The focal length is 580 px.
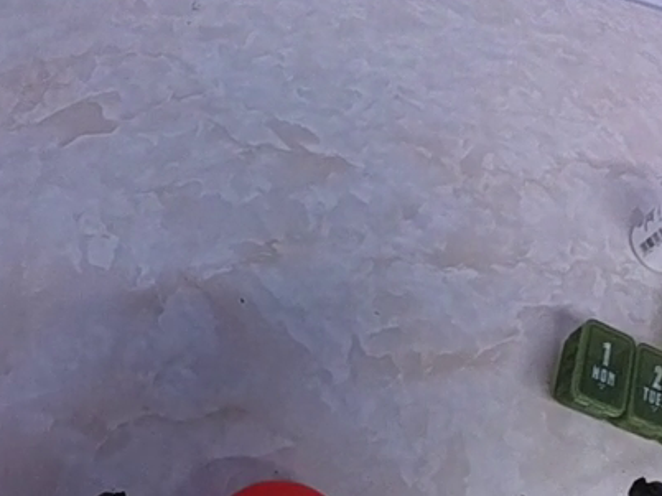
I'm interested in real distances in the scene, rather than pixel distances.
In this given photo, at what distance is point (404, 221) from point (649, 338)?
144mm

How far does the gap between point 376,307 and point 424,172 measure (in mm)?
85

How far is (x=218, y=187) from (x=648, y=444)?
239 mm

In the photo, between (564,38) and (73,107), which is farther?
(564,38)

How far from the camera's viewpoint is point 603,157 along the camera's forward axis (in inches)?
13.18

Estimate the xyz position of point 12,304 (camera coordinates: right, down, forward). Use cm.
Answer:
(-13.5, 2.4, 22.1)

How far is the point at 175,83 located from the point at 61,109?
0.063m

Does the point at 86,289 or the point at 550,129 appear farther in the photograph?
the point at 550,129

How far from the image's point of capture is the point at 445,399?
235 millimetres

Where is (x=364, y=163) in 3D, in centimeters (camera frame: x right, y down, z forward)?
(1.7, -4.3, 29.3)

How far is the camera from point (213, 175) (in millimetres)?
273

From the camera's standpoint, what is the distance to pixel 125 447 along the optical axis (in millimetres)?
202

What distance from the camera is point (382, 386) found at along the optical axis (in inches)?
9.20

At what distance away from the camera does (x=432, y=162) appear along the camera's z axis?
30.3 cm

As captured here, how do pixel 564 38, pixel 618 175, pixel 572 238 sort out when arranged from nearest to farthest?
pixel 572 238, pixel 618 175, pixel 564 38

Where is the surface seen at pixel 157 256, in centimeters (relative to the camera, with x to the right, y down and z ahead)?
(-7.6, 0.4, 24.6)

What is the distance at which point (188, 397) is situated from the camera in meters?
0.217

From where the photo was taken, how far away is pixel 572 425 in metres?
0.238

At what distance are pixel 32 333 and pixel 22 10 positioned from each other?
0.219m

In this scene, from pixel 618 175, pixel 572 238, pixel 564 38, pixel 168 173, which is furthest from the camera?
pixel 564 38

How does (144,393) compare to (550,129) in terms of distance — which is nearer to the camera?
(144,393)

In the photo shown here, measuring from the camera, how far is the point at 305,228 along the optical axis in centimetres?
26.7

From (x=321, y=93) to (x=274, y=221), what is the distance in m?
0.091
